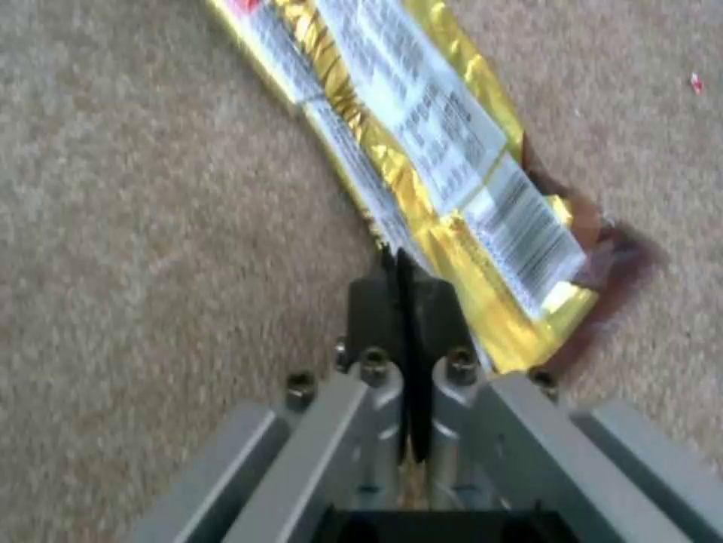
Of the pair pixel [22, 105] and pixel [645, 261], the one farther out is pixel [645, 261].
In this image, the depth of pixel [134, 48] is roughly 158 mm.
The scene depth at pixel [388, 277] is 122 mm.
